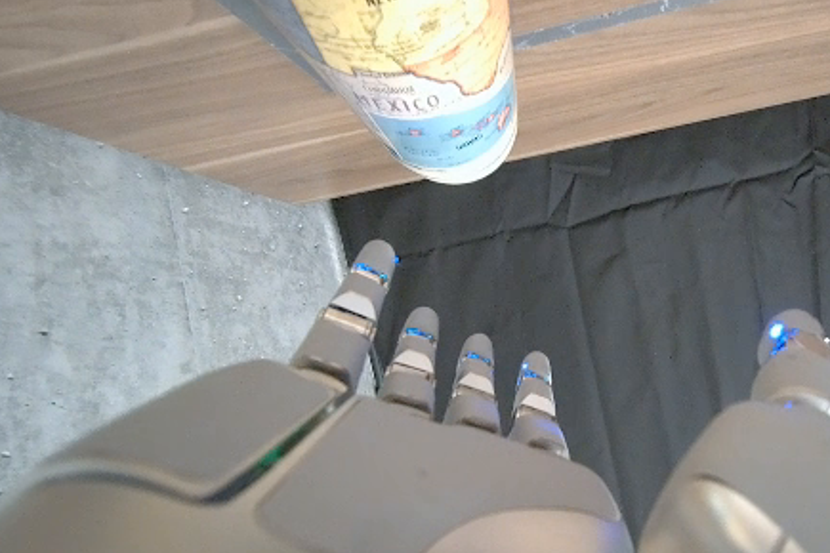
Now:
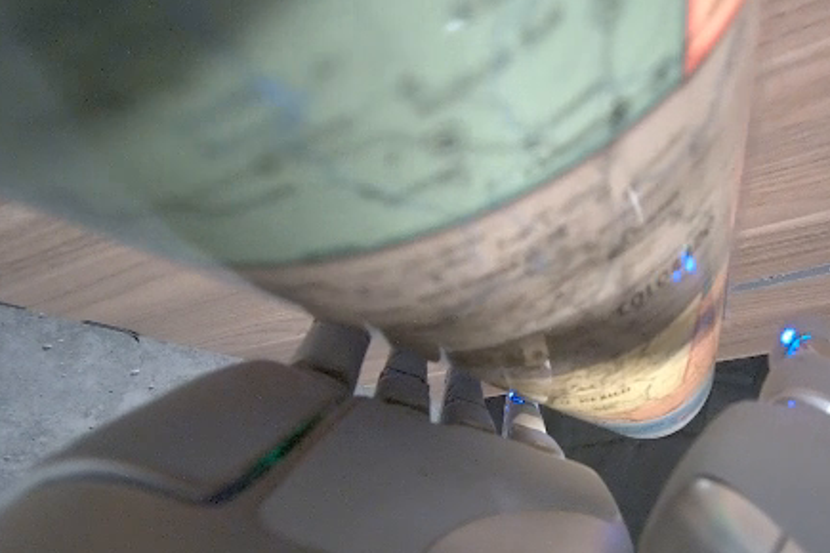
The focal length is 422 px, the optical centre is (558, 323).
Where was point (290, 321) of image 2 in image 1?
[33, 28]
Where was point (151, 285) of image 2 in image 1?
out of view
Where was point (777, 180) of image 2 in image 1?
out of view
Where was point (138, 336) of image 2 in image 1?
out of view
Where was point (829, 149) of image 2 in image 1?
out of view
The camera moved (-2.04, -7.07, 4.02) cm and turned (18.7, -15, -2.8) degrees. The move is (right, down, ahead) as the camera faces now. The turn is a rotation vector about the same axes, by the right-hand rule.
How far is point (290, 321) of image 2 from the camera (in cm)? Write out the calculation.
In image 1: (33, 28)
Lens distortion: small, but non-square pixels can throw off triangulation
Depth by eye ≈ 31.4 cm
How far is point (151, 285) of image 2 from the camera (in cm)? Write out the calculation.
In image 1: out of view, so can't triangulate
Depth by eye ≈ 24.7 cm
